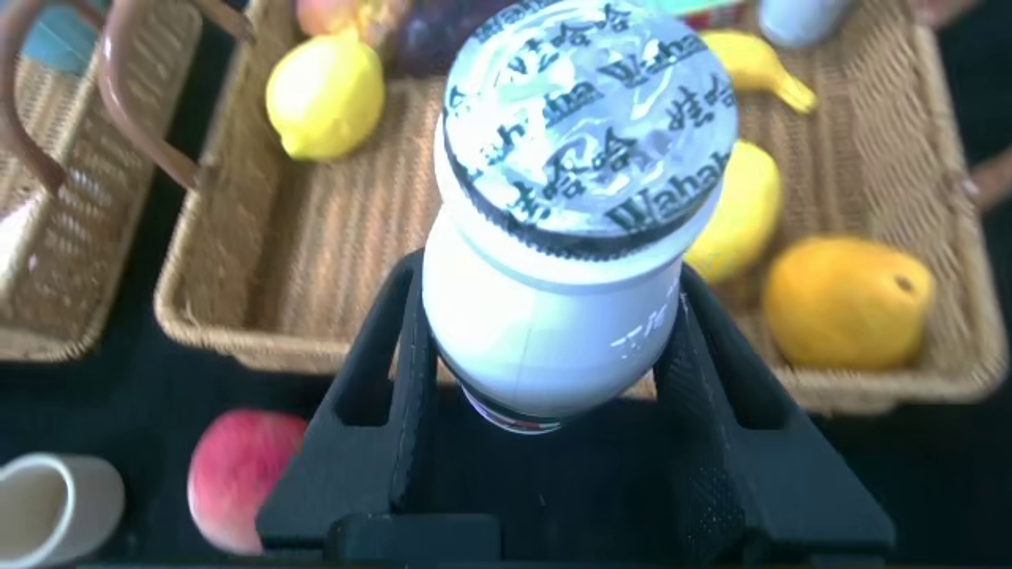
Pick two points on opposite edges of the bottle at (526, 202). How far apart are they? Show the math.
Physical span ≈ 3.2 cm
Endpoints: (436, 177), (687, 248)
Span in the image = √((687 − 436)² + (248 − 177)²) = 261 px
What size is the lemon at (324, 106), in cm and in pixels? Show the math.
Physical span ≈ 7.5 cm
Endpoints: (324, 35), (324, 158)
Span in the image = 158 − 35 = 123 px
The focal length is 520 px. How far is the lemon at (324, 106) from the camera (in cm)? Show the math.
Depth = focal length × physical span / span in the image = 520 × 7.5 / 123 = 31.7 cm
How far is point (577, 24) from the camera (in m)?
0.061
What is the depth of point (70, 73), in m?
0.387
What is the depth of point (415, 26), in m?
0.351
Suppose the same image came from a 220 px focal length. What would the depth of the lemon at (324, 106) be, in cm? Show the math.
Depth = focal length × physical span / span in the image = 220 × 7.5 / 123 = 13.4 cm
